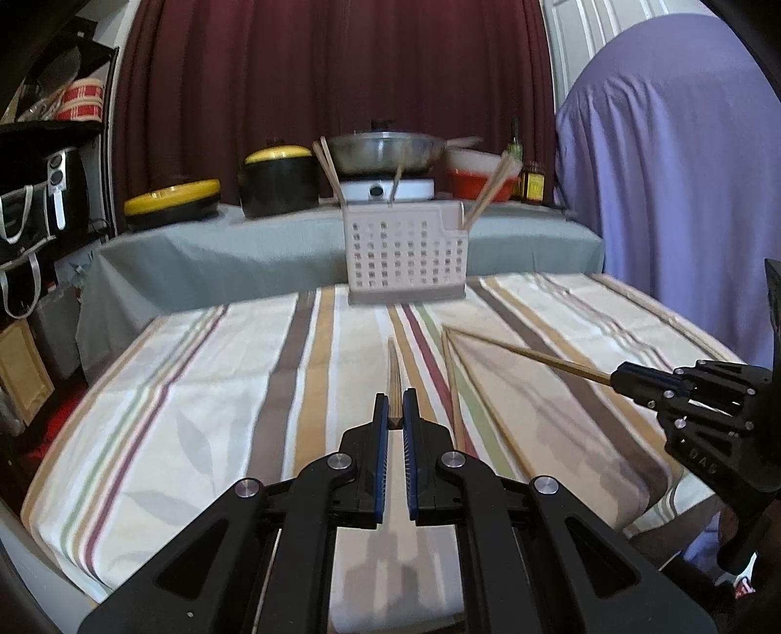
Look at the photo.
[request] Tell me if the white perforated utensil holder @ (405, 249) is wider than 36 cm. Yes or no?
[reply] no
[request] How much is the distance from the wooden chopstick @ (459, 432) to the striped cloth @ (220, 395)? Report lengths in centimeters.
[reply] about 22.9 cm
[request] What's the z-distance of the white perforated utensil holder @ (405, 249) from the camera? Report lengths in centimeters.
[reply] about 41.5 cm
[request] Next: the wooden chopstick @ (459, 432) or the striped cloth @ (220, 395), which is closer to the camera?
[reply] the wooden chopstick
